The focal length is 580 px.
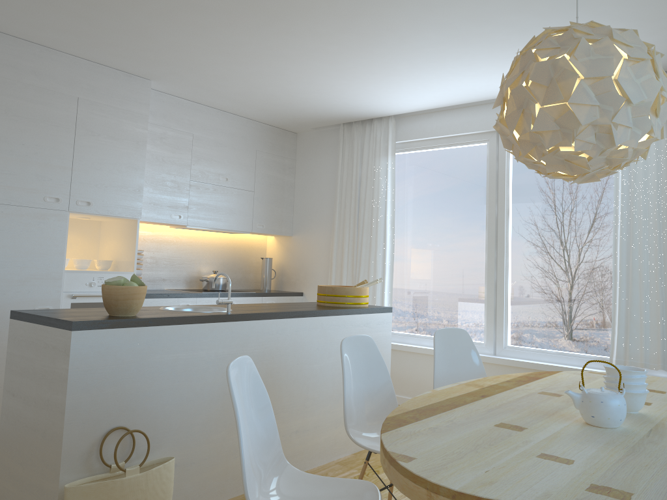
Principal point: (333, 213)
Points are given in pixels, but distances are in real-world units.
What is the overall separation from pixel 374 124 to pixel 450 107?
80cm

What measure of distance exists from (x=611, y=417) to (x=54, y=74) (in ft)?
13.3

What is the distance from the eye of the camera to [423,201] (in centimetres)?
545

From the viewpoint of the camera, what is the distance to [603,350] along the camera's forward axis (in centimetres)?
433

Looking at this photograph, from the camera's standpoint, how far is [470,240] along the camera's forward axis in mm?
5102

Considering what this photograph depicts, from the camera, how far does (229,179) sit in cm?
566

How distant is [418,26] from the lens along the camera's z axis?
11.5ft

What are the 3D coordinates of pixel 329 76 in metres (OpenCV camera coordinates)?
(-0.03, -1.07, 4.50)

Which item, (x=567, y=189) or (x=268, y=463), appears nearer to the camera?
(x=268, y=463)

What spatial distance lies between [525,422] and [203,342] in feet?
5.31

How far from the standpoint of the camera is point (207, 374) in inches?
114

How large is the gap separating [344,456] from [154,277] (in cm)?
261

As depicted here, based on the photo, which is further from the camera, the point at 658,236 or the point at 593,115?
the point at 658,236

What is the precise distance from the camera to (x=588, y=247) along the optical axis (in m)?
4.47

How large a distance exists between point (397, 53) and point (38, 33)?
2.42m

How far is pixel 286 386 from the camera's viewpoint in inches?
131

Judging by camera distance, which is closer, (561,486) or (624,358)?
(561,486)

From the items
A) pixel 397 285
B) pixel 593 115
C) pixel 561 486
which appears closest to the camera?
pixel 561 486

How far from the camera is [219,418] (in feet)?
9.69

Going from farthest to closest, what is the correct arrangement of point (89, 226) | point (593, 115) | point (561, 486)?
point (89, 226), point (593, 115), point (561, 486)

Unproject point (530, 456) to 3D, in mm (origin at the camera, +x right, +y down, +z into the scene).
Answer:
(532, 655, 1557)

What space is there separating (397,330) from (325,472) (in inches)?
86.4

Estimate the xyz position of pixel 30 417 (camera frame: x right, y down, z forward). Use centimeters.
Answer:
(-132, 89, 252)
